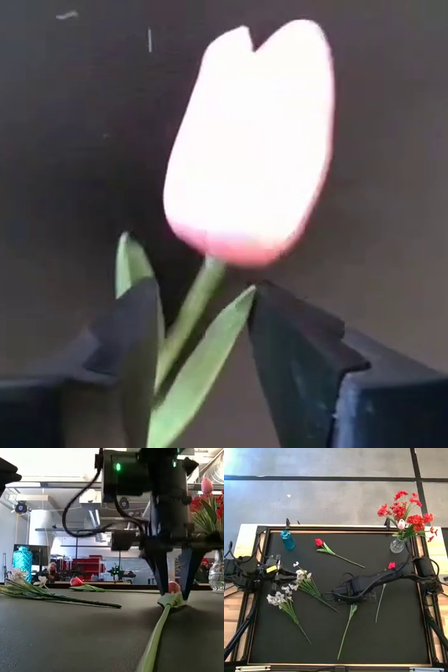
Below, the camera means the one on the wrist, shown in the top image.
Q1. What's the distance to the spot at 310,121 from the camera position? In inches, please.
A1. approximately 3.4 in

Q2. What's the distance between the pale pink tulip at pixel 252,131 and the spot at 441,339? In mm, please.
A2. approximately 93 mm

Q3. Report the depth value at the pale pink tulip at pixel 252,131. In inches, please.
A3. approximately 3.4 in

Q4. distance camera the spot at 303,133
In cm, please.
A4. approximately 8.5 cm

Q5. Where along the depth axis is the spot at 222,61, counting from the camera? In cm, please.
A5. approximately 8.8 cm

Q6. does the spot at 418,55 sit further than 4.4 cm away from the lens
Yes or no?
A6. yes

